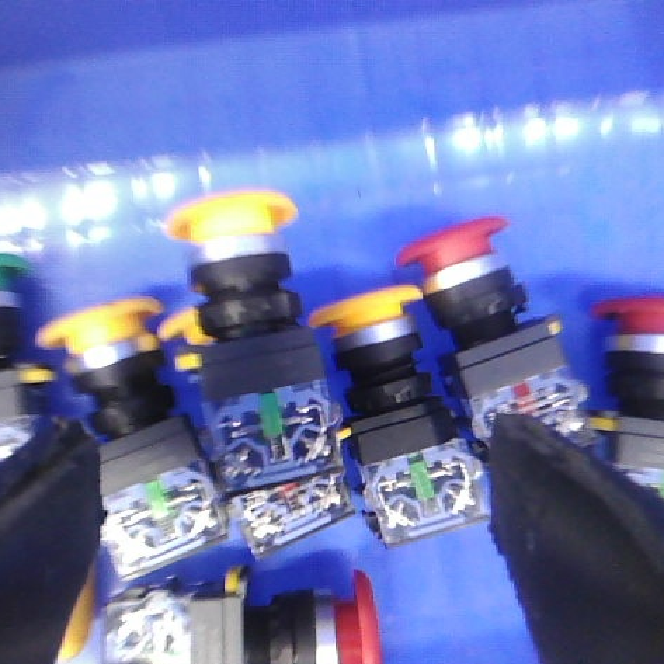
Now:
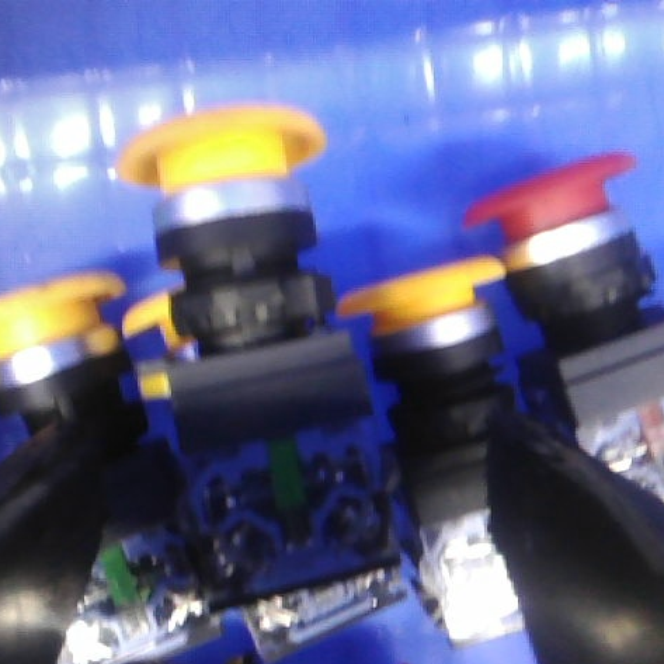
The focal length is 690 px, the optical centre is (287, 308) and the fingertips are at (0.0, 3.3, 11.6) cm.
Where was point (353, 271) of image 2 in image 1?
[323, 294]
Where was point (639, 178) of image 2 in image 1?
[521, 232]
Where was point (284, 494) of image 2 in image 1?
[269, 427]
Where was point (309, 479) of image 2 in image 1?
[285, 418]
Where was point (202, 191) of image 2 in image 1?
[217, 242]
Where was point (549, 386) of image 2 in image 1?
[453, 372]
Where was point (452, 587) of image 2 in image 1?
[387, 508]
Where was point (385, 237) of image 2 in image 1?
[344, 273]
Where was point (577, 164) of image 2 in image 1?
[469, 222]
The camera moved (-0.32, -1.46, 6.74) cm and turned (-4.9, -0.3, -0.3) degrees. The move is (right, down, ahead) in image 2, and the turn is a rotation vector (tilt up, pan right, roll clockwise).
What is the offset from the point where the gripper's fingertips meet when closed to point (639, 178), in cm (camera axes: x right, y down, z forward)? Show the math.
In image 1: (521, 232)
Lens distortion: small
With the camera's turn undone = (521, 232) rotated by (4.9, 0.3, 0.3) degrees = (529, 173)
Parallax in x = 529 - 639 = -110 px
Pixels from centre = 529 - 287 = 242 px
Depth = (focal length × move right - pixels from centre × move ahead) / parallax = (690 × (-0.32) - 242 × 6.74) / (-110) = (-220.8 - 1631.08) / (-110) = -1851.88 / (-110) = 16.8 cm
Right of the camera = (x - centre x) × depth / focal length = (639 - 287) × 16.8 / 690 = 8.6 cm
Down from the camera = (y - centre y) × depth / focal length = (178 - 308) × 16.8 / 690 = -3.2 cm
Offset = (right, down, depth) - fingertips = (8.6, -3.2, 16.8) - (0.0, 3.3, 11.6) = (8.6, -6.5, 5.2) cm
If I closed now, would that point be between the fingertips? no
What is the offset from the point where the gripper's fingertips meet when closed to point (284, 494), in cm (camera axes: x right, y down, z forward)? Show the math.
In image 1: (269, 427)
Lens distortion: small
With the camera's turn undone = (269, 427) rotated by (4.9, 0.3, 0.3) degrees = (272, 367)
Parallax in y = 367 - 494 = -127 px
Pixels from centre = 367 - 308 = 59 px
Depth = (focal length × move down - pixels from centre × move ahead) / parallax = (690 × (-1.46) - 59 × 6.74) / (-127) = (-1007.4 - 397.66) / (-127) = -1405.06 / (-127) = 11.1 cm
Right of the camera = (x - centre x) × depth / focal length = (284 - 287) × 11.1 / 690 = 0.0 cm
Down from the camera = (y - centre y) × depth / focal length = (494 - 308) × 11.1 / 690 = 3.0 cm
Offset = (right, down, depth) - fingertips = (0.0, 3.0, 11.1) - (0.0, 3.3, 11.6) = (0.0, -0.3, -0.5) cm
If I closed now, would that point be between the fingertips? yes
